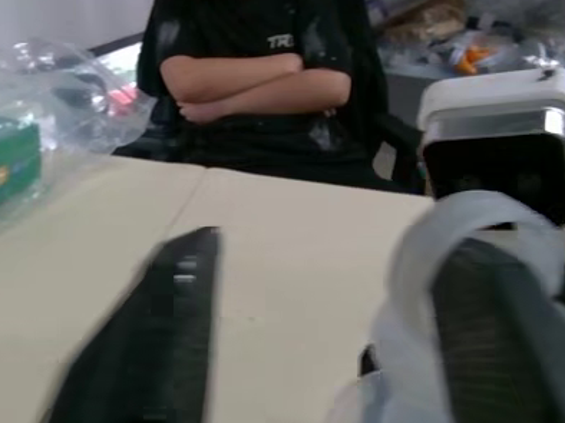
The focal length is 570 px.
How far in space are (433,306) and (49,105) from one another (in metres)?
0.57

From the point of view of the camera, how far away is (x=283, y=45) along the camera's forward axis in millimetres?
1099

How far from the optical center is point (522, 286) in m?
0.08

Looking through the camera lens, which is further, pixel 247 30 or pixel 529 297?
pixel 247 30

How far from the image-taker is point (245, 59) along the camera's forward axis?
1.09 metres

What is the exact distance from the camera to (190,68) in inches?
42.62

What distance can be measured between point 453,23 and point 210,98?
806mm

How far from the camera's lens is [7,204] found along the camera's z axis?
1.775ft

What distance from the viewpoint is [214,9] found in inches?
42.49

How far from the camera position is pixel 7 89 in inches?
22.42

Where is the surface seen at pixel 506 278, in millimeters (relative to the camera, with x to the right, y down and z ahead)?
(32, 10, 82)

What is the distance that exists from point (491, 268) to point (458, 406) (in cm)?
2.3

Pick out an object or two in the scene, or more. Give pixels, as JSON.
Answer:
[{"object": "person", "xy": [251, 45]}]

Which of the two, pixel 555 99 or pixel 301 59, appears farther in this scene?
pixel 301 59

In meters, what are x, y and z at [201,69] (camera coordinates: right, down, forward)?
(-0.156, -0.273, 1.079)

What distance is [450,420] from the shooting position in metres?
0.10

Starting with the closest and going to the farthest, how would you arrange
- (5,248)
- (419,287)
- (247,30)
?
(419,287)
(5,248)
(247,30)
